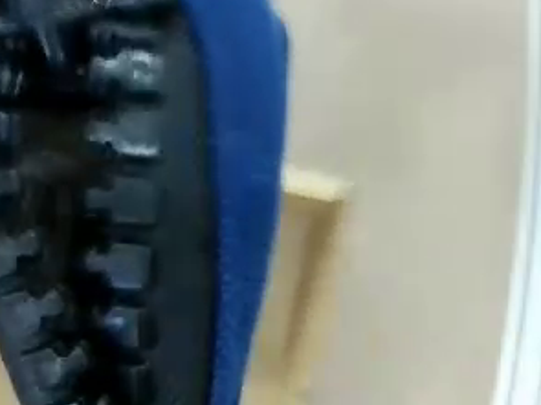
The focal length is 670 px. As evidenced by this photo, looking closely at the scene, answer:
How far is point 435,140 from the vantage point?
0.45m

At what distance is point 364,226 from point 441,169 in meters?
0.07

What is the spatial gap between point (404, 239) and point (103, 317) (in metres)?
0.36

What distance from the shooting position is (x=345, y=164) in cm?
43.9

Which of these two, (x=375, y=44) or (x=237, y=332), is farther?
(x=375, y=44)

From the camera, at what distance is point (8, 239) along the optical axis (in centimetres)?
8.7

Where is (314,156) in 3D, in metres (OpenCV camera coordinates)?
(0.029, -0.030, 0.437)

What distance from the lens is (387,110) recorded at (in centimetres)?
45.1

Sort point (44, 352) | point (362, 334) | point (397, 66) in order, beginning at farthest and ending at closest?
point (397, 66) → point (362, 334) → point (44, 352)

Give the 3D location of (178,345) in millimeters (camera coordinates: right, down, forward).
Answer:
(-13, 20, 90)

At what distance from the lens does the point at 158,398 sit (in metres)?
0.09

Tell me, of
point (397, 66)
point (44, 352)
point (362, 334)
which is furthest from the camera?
point (397, 66)

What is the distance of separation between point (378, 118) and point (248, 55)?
360 mm

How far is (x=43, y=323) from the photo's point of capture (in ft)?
0.28

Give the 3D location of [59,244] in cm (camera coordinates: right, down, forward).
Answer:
(-2.9, 0.6, 8.8)

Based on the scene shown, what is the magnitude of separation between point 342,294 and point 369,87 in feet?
0.47

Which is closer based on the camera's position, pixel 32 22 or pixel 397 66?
pixel 32 22

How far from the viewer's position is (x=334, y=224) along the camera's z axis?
13.86 inches

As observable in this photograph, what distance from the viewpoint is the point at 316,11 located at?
0.46 metres

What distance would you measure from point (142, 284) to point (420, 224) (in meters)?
0.37

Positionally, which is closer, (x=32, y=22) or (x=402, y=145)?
(x=32, y=22)

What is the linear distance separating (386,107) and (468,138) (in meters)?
0.06

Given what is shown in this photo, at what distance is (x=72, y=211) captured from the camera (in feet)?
0.29
